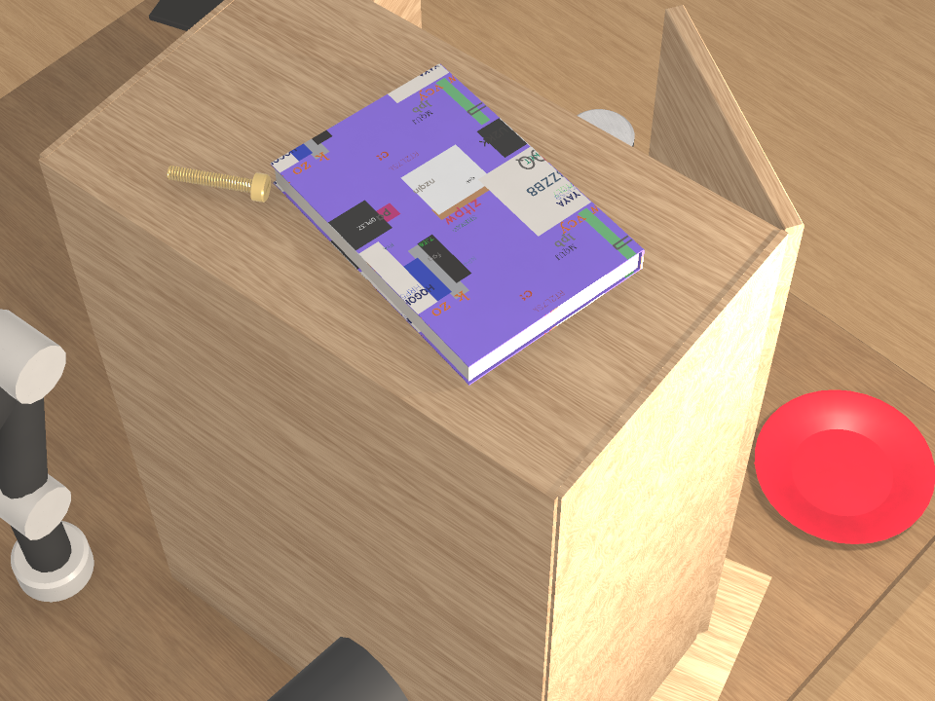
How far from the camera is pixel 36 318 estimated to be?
188.0 cm

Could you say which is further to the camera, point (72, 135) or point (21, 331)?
point (21, 331)

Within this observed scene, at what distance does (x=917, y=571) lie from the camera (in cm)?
239.5

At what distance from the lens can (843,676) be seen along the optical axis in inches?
90.91

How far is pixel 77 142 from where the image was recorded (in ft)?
3.944

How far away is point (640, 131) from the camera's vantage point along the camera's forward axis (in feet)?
9.365

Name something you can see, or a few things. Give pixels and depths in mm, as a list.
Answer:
- bolt (224, 181): 1165 mm
- plate (844, 466): 1761 mm

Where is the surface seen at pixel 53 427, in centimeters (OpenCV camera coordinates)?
(-42.6, 8.0, 180.1)

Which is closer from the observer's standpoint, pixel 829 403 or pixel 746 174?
pixel 746 174

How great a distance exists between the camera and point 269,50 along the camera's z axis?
4.103 ft

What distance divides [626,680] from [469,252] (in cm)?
52.1

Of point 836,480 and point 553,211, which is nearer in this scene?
point 553,211

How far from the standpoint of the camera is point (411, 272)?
1110 mm

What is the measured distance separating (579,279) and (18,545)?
800 millimetres

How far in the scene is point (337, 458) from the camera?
121.4 centimetres

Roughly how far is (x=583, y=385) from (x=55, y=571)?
76.9 centimetres

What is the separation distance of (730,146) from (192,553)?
669 millimetres

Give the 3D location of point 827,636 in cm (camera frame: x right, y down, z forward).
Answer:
(34.1, 27.1, 166.0)
